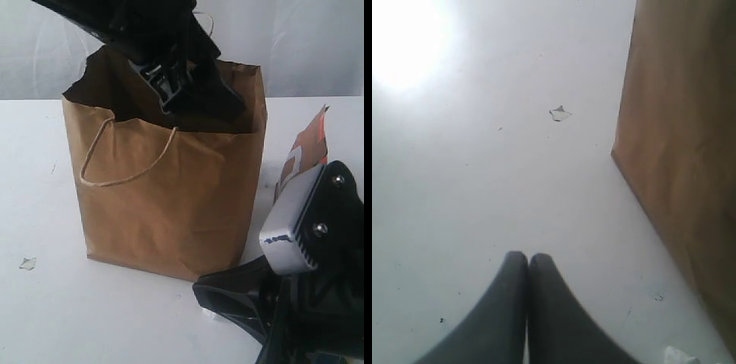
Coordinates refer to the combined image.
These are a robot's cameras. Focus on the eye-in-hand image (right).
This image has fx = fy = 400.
If the end effector wanted to touch the bag @ (708, 145), how should it shift along each of its own axes? Roughly is fine. Answer: right 101 mm; up 10 mm; forward 110 mm
With 800 mm more along my pointing direction, would I still be short of the small paper scrap @ (558, 113)? Yes or no? Answer: no
You're trying to reach the small paper scrap @ (558, 113). Move left or right? Answer: right
